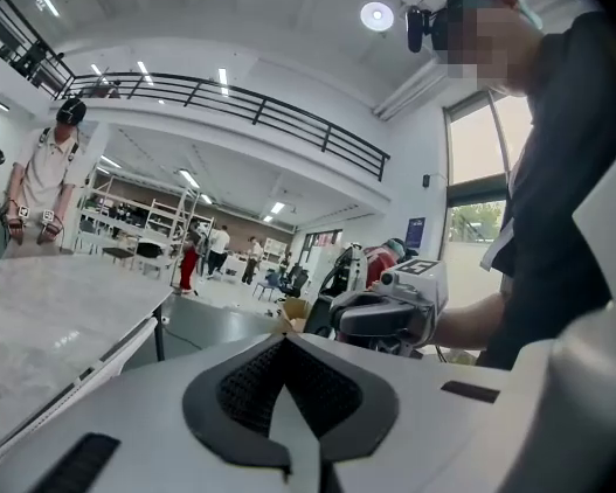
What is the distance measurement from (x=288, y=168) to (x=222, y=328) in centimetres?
238.0

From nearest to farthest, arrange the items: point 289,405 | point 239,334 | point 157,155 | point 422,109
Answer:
point 289,405 < point 239,334 < point 422,109 < point 157,155

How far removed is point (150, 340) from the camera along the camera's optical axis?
1057 mm

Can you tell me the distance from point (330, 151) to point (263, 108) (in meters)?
1.42

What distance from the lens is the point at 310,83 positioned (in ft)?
9.68

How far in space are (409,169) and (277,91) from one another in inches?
111.98

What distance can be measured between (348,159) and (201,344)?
358.2cm

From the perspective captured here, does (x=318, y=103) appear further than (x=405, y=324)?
Yes

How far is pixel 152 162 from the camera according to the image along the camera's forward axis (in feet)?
11.90

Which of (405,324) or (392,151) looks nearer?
(405,324)

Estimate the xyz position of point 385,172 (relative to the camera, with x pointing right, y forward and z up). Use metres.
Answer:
(1.612, 3.423, 1.510)

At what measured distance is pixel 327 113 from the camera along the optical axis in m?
3.08

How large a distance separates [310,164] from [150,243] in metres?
2.92

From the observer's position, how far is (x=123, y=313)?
374 millimetres

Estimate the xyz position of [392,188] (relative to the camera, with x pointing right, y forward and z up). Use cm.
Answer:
(159.3, 315.2, 107.2)

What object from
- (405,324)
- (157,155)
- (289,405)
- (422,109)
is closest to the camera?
(405,324)

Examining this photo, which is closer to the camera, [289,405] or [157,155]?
[289,405]

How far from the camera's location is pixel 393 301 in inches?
8.83

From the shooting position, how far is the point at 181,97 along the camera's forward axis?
208.8 cm

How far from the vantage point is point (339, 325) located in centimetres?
18.3

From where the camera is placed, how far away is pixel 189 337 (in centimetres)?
140.8

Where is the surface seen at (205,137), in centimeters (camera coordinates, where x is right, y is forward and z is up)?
(-145.2, 206.8, 162.3)

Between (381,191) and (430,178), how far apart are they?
2.775 ft
